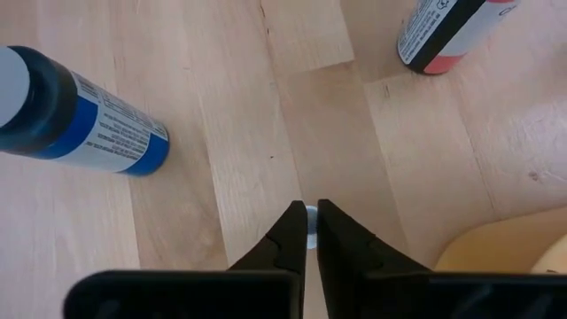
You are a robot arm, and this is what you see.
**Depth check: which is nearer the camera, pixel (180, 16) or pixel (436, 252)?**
pixel (436, 252)

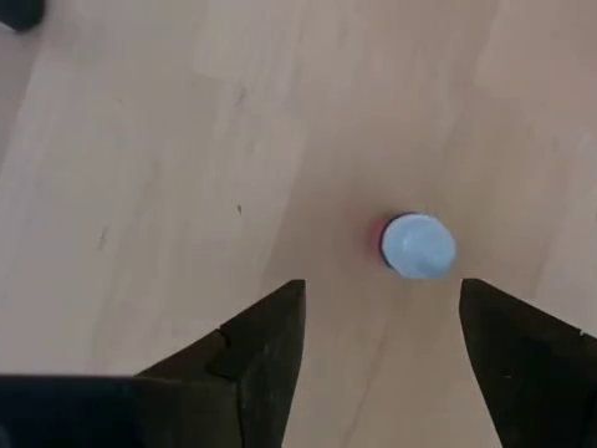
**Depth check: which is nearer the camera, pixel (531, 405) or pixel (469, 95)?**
pixel (531, 405)

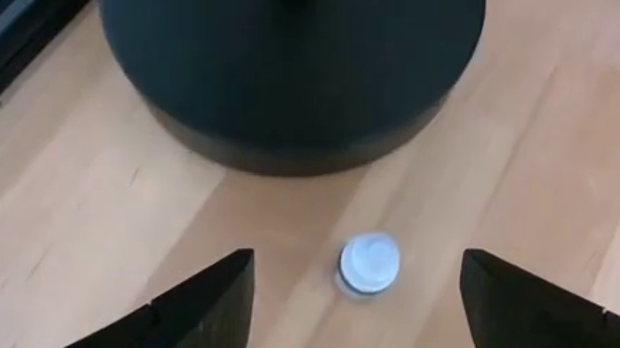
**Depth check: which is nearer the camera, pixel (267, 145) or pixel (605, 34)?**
pixel (267, 145)

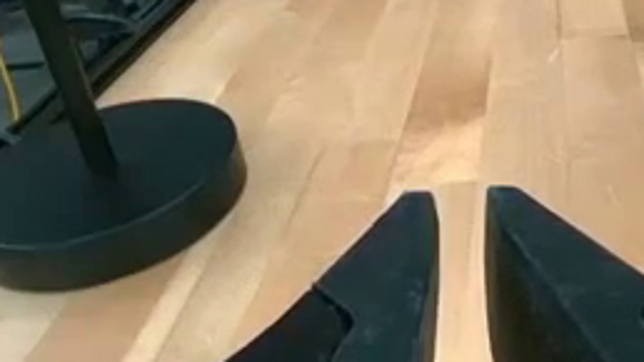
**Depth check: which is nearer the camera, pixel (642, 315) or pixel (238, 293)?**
pixel (642, 315)

